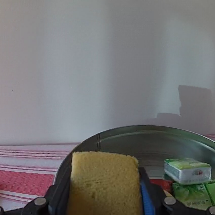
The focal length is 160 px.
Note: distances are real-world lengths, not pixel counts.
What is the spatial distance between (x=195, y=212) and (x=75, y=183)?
77 mm

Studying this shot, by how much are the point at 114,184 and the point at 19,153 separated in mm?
294

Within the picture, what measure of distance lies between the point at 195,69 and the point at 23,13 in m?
0.385

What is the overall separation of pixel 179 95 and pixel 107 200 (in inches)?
11.97

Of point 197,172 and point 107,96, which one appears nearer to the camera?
point 197,172

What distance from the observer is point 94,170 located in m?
0.099

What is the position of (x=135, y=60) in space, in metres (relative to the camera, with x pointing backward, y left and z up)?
(-0.297, -0.055, 0.095)

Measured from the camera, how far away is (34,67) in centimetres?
28.7

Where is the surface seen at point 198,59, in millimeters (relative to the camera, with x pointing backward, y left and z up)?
(-300, -206, 117)

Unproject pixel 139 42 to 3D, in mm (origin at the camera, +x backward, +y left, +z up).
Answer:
(-285, -62, 131)

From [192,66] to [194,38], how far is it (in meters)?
0.066

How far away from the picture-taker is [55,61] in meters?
0.287

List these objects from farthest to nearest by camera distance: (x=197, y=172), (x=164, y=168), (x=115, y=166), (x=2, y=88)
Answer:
(x=2, y=88), (x=164, y=168), (x=197, y=172), (x=115, y=166)

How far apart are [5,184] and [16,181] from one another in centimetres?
2.5

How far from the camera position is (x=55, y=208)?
0.063m

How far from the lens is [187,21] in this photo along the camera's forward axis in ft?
0.888

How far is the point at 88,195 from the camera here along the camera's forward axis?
0.273 feet

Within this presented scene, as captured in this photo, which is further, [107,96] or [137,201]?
[107,96]

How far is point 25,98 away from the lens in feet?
1.003

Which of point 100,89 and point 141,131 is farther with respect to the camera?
point 100,89

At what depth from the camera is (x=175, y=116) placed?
13.46 inches

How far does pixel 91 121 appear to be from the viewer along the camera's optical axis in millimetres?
333

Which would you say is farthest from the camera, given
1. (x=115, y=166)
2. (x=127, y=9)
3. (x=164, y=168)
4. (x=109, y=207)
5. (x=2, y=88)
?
(x=2, y=88)
